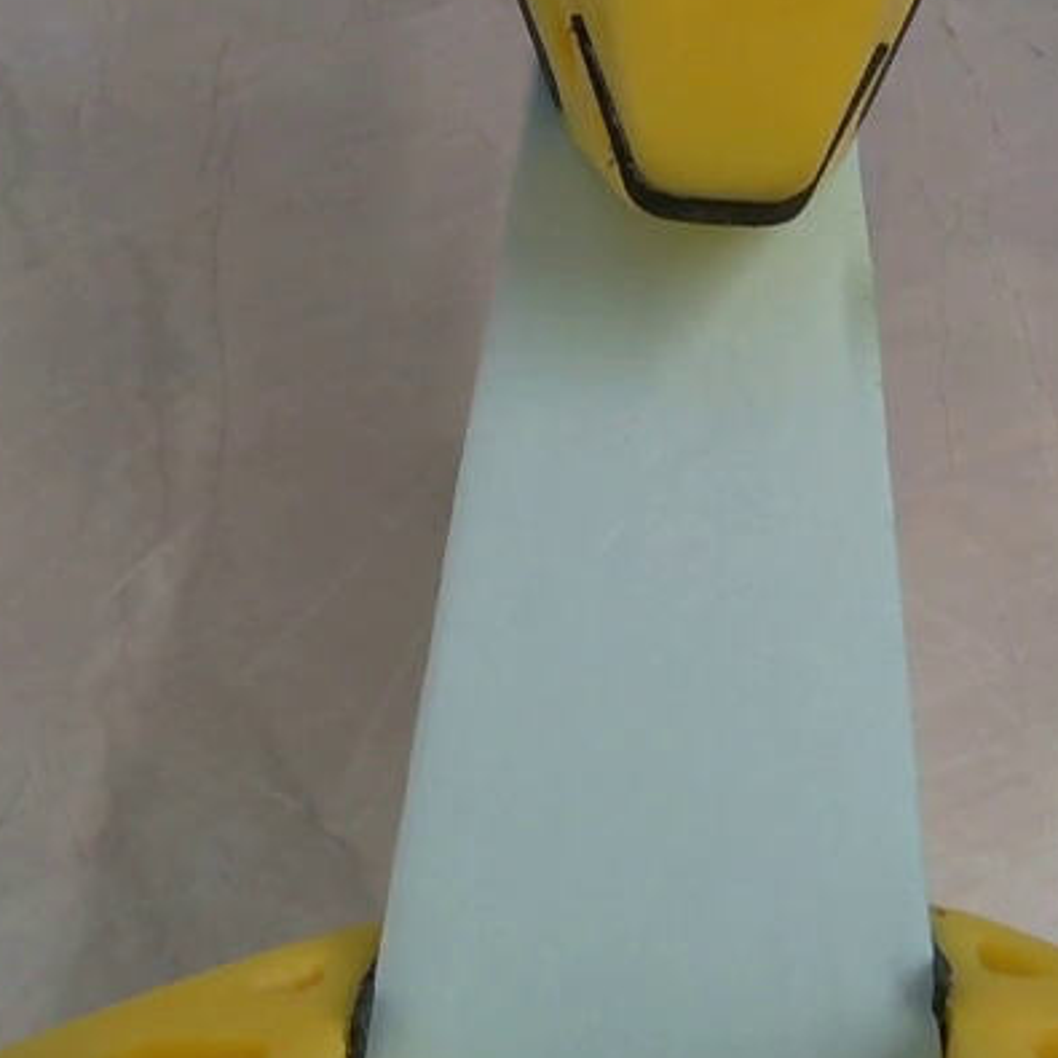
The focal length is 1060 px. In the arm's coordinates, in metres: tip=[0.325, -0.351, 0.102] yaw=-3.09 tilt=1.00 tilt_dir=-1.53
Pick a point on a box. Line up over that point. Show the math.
Box: at (660, 687)
Going straight down, the gripper lands at: (639, 979)
Offset right in the picture ≈ 0.001 m
Offset up in the picture ≈ 0.019 m
Picture right, in the arm's axes = (cos(yaw), sin(yaw)) = (cos(-3.09), sin(-3.09)) = (-0.999, -0.052)
Picture up, in the arm's axes = (-sin(yaw), cos(yaw)) = (0.052, -0.999)
Move = offset right × picture right + offset up × picture up = 0.001 × (-0.999, -0.052) + 0.019 × (0.052, -0.999) = (0.000, -0.019) m
New position = tip + move = (0.325, -0.351) + (0.000, -0.019) = (0.325, -0.370) m
Distance to move = √(0.000² + (-0.019)²) = 0.019 m
Lined up to begin with (within 0.02 m)? 0.019 < 0.02, so yes
